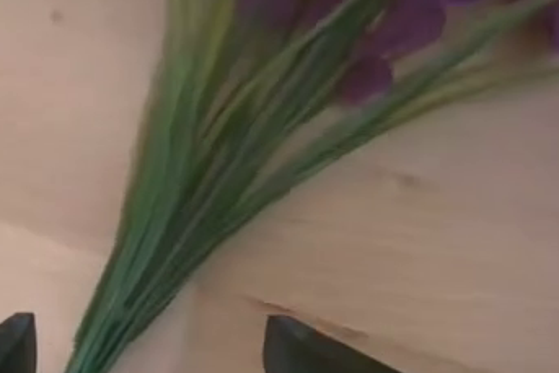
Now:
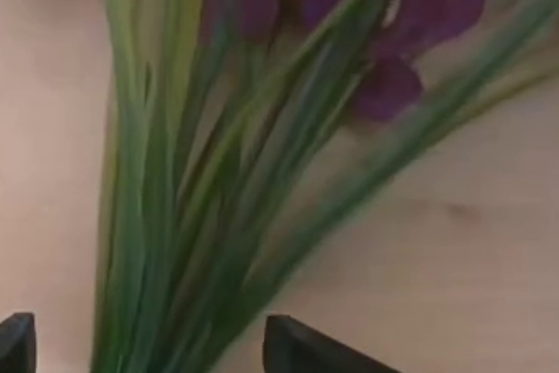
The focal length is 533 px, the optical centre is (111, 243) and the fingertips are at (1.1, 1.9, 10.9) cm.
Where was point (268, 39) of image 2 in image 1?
[285, 31]
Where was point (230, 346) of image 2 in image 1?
[218, 255]
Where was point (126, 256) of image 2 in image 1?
[150, 177]
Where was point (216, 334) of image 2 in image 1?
[209, 243]
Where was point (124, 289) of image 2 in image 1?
[144, 200]
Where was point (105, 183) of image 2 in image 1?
[142, 122]
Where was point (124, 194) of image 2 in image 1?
[156, 129]
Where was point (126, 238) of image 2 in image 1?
[152, 164]
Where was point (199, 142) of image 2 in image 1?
[218, 98]
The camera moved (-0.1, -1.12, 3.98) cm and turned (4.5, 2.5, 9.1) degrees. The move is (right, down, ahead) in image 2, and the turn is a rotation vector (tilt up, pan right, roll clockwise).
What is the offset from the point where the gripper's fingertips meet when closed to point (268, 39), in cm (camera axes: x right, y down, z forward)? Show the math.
Same point in image 1: (285, 31)
Lens distortion: small
Without the rotation = (285, 31) rotated by (-4.5, -2.5, -9.1) degrees = (224, 58)
Parallax in x = 224 - 268 = -44 px
Pixels from centre = 224 - 111 = 113 px
Depth = (focal length * move right - pixels from centre * move ahead) / parallax = (533 * (-0.1) - 113 * 3.98) / (-44) = (-53.3 - 449.74) / (-44) = -503.04 / (-44) = 11.4 cm
Right of the camera = (x - centre x) * depth / focal length = (268 - 111) * 11.4 / 533 = 3.4 cm
Down from the camera = (y - centre y) * depth / focal length = (39 - 243) * 11.4 / 533 = -4.4 cm
From the fingertips = (right, down, depth) - fingertips = (3.4, -4.4, 11.4) - (1.1, 1.9, 10.9) = (2.3, -6.3, 0.5) cm
Would the fingertips close on that exact spot? no
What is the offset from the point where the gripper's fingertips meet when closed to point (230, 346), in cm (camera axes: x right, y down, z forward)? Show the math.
Same point in image 1: (218, 255)
Lens distortion: small
Without the rotation = (218, 255) rotated by (-4.5, -2.5, -9.1) degrees = (198, 281)
Parallax in y = 281 - 346 = -65 px
Pixels from centre = 281 - 243 = 38 px
Depth = (focal length * move down - pixels from centre * move ahead) / parallax = (533 * (-1.12) - 38 * 3.98) / (-65) = (-596.96 - 151.24) / (-65) = -748.2 / (-65) = 11.5 cm
Right of the camera = (x - centre x) * depth / focal length = (230 - 111) * 11.5 / 533 = 2.6 cm
Down from the camera = (y - centre y) * depth / focal length = (346 - 243) * 11.5 / 533 = 2.2 cm
From the fingertips = (right, down, depth) - fingertips = (2.6, 2.2, 11.5) - (1.1, 1.9, 10.9) = (1.5, 0.3, 0.6) cm
Would the fingertips close on that exact spot? yes
